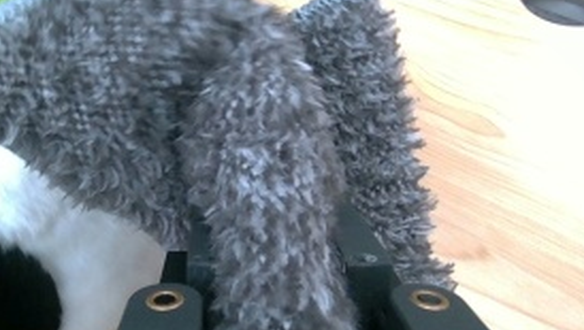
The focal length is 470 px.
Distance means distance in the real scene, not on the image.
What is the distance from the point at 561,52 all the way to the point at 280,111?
0.22 meters

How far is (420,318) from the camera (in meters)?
0.07

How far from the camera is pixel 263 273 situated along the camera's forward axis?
72 millimetres

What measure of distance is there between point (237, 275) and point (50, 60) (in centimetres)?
5.9

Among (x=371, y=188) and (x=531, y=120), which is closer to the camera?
(x=371, y=188)

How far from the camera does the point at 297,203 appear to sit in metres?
0.08

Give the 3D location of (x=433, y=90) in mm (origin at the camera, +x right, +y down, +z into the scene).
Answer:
(69, -36, 243)

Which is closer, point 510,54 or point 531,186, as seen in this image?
point 531,186

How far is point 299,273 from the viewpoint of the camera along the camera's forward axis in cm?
7.2

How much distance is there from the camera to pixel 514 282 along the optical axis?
0.19 meters

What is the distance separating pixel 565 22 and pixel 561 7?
0.050 feet

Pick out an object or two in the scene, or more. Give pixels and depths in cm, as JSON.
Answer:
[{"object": "grey fuzzy cloth", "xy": [207, 113], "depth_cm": 9.4}]

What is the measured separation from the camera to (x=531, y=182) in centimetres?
21.3

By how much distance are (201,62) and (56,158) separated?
3.7 centimetres

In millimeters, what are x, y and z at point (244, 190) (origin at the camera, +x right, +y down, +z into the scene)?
(-9, 5, 82)

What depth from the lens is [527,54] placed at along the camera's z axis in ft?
0.83

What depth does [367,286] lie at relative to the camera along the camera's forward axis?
7.8 cm

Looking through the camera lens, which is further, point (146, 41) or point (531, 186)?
point (531, 186)
